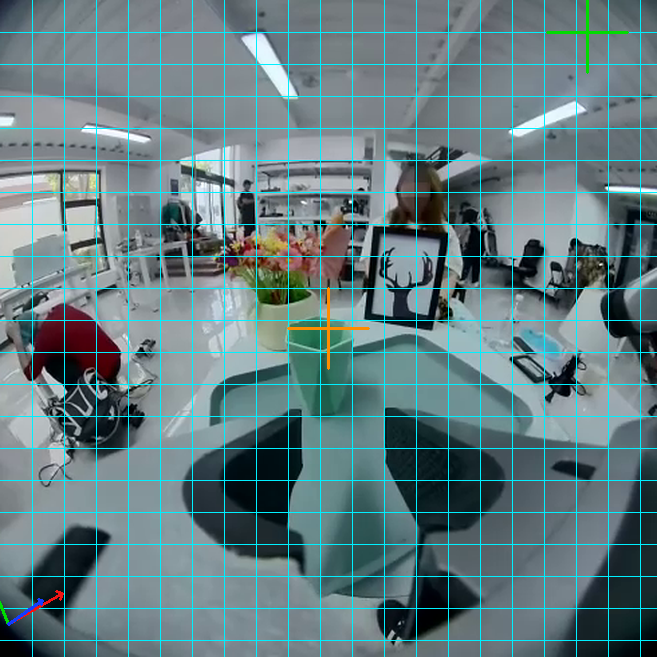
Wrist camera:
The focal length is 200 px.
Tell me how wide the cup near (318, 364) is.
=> About 0.054 metres
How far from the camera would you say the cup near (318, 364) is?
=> About 0.172 metres
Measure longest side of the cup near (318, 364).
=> About 0.106 metres
